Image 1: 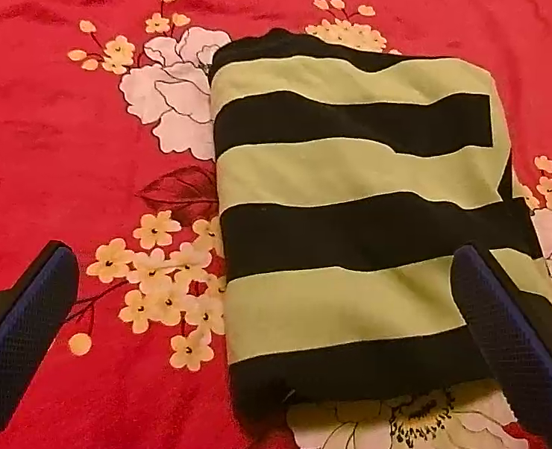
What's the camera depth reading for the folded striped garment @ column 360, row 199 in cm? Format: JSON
{"answer_cm": 24.8}
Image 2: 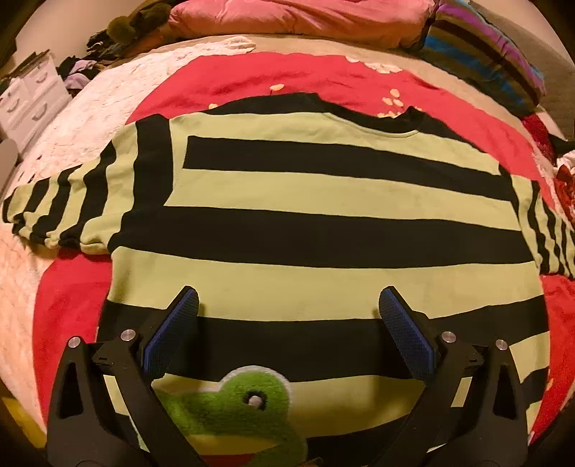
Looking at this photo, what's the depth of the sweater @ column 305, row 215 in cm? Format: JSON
{"answer_cm": 16.2}
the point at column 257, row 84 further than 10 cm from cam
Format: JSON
{"answer": true}
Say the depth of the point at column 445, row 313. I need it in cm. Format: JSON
{"answer_cm": 12.3}
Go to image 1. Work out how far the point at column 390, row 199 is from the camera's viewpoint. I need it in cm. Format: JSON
{"answer_cm": 24.6}
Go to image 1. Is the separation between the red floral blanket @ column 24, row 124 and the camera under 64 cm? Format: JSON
{"answer": true}
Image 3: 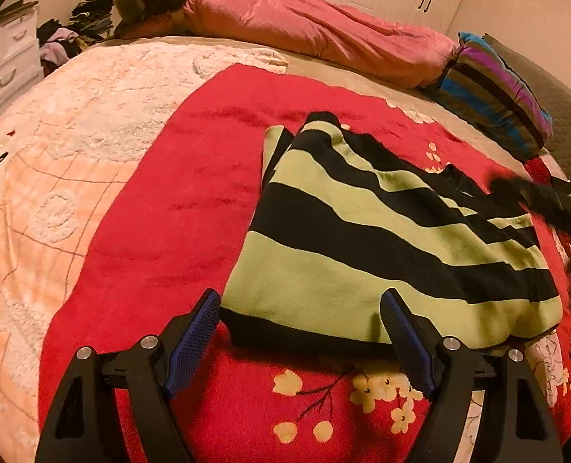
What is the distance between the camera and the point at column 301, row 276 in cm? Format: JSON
{"answer_cm": 12.4}
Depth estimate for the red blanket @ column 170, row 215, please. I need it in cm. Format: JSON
{"answer_cm": 17.6}
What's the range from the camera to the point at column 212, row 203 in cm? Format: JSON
{"answer_cm": 19.1}
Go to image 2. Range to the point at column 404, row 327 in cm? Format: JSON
{"answer_cm": 8.2}
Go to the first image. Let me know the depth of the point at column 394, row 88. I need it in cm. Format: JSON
{"answer_cm": 30.3}
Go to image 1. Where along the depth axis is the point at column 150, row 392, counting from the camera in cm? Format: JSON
{"answer_cm": 22.7}
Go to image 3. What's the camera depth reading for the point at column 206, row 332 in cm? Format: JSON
{"answer_cm": 9.7}
